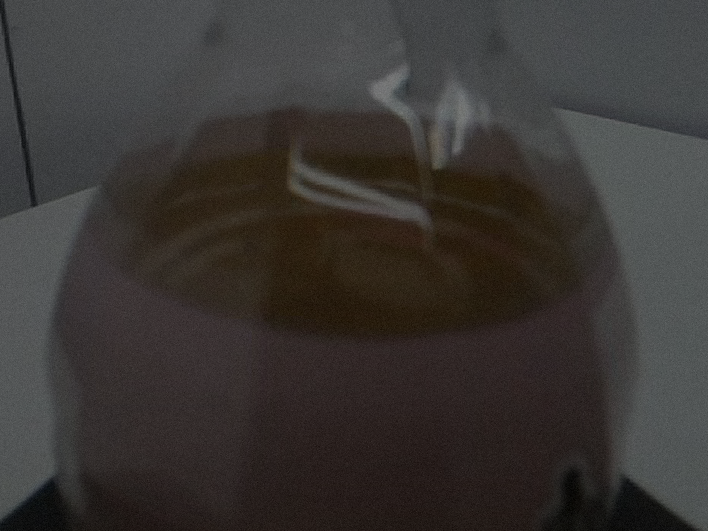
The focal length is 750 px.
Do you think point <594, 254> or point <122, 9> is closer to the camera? Point <594, 254>.
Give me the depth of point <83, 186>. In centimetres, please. Roughly 55.9 cm.
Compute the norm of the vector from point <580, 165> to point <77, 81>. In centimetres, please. 36.7 cm
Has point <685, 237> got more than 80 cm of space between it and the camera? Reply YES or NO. NO
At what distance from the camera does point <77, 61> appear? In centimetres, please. Estimated at 52.0 cm.
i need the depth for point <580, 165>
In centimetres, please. The depth is 54.9 cm.
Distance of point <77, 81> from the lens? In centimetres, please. Estimated at 52.5 cm.
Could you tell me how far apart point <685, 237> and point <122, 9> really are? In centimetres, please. Straight line: 40.7 cm.
